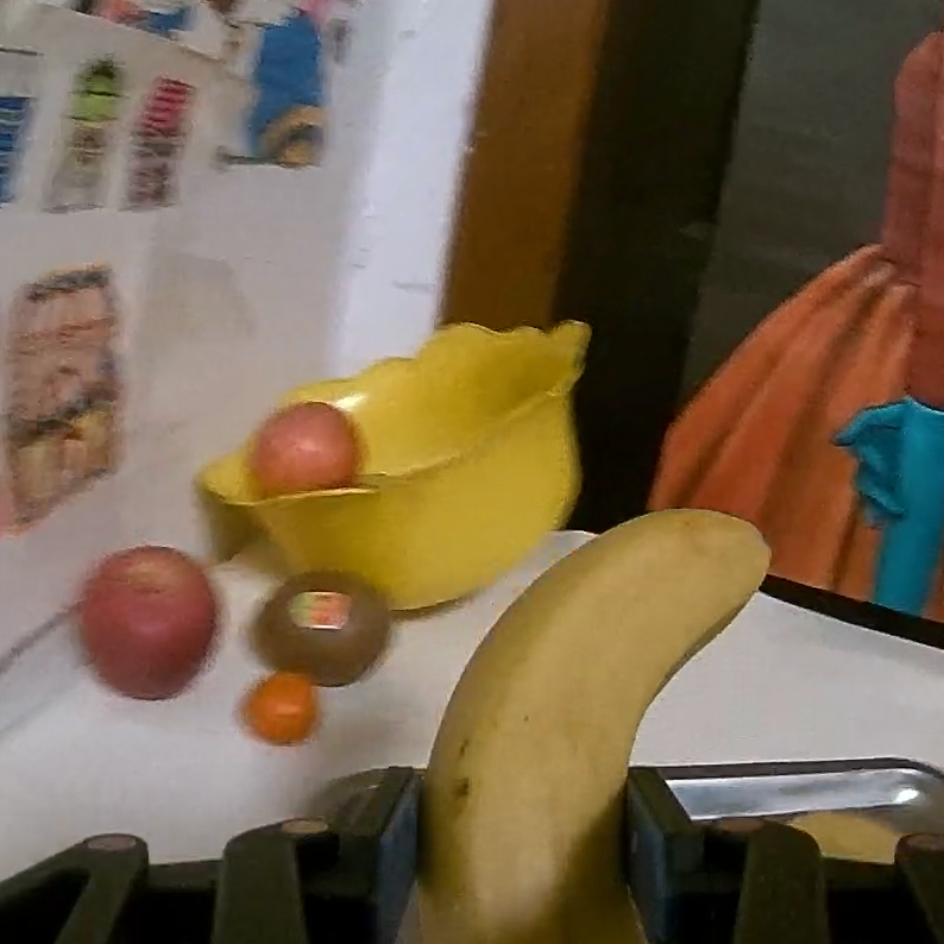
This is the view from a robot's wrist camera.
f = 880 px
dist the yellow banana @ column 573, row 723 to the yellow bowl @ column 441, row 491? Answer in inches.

Roughly 10.6 inches.

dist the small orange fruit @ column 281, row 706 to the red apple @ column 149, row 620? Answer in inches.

Roughly 2.7 inches.

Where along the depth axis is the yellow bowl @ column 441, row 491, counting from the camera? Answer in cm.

Roughly 40.4 centimeters.

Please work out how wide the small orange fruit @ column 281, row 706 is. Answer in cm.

Roughly 3.4 centimeters.

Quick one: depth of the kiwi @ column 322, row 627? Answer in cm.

Roughly 39.2 centimeters.

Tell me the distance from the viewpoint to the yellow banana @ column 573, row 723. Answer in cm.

Roughly 14.6 centimeters.

